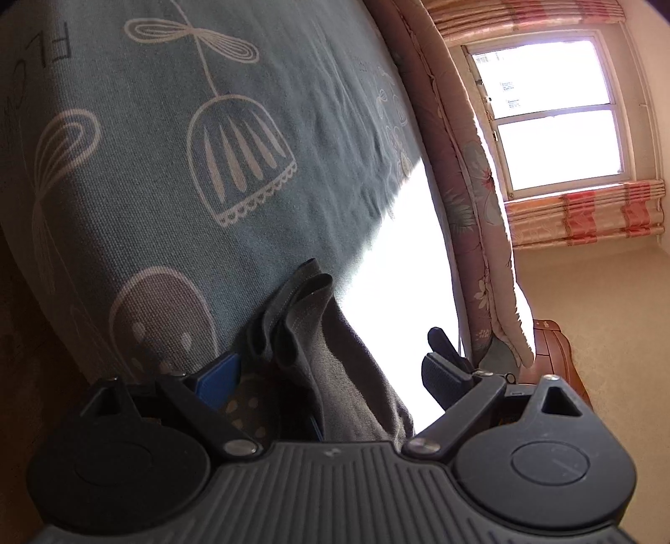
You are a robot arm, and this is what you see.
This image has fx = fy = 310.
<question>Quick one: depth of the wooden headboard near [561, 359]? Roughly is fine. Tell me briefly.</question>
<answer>Roughly 148 centimetres.</answer>
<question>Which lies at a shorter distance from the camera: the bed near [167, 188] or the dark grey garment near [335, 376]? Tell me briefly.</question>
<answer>The bed sits closer.</answer>
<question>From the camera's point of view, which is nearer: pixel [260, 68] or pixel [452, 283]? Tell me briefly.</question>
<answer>Pixel [260, 68] is in front.</answer>
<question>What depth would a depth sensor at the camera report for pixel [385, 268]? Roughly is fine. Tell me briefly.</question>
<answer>Its depth is about 36 centimetres.</answer>
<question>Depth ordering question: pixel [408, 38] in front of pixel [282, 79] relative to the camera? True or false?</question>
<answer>False.</answer>
